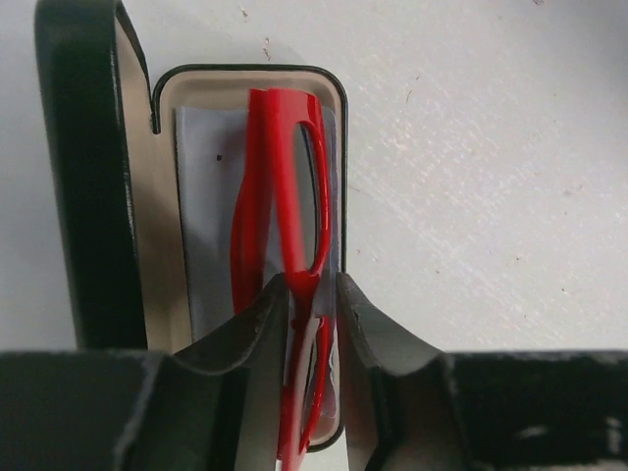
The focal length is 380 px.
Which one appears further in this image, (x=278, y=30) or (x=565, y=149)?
(x=565, y=149)

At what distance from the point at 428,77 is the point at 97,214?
14.1 centimetres

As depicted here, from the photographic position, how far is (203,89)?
0.138 meters

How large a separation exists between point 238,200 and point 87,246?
2.70 inches

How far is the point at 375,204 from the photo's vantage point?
169mm

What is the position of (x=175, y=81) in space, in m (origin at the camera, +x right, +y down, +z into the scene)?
(-0.049, -0.054, 0.131)

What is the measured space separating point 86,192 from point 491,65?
16.5 centimetres

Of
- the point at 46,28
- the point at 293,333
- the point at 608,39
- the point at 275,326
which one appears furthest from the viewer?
the point at 608,39

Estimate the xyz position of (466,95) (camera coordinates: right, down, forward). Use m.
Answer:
(0.065, -0.062, 0.166)

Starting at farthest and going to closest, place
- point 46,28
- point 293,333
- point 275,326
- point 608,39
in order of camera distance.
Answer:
point 608,39, point 293,333, point 275,326, point 46,28

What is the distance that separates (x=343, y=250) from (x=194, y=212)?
0.063 metres

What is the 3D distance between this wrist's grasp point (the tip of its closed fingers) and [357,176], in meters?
0.051

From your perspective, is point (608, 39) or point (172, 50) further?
point (608, 39)

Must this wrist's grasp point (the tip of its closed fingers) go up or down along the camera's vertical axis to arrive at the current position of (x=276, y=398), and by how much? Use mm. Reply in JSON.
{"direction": "down", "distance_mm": 33}

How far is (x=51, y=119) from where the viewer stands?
0.068 metres

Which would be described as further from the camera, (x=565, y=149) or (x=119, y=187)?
(x=565, y=149)

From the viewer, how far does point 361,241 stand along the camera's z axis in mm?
171

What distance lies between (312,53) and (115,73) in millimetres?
100

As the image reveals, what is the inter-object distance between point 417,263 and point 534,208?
6.3cm

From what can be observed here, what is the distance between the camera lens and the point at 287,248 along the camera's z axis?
0.430 feet

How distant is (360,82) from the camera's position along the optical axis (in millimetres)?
157

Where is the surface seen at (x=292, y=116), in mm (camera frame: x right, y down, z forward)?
(-8, -40, 125)

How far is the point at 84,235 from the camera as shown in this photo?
0.072 metres

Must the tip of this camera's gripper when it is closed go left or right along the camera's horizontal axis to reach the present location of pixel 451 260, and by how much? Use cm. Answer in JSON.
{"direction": "right", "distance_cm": 6.5}

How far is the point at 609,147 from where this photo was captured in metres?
0.181

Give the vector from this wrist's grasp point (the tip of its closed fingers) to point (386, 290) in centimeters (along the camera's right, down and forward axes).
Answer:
(3.4, 0.7, 2.9)

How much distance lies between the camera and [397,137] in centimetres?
16.4
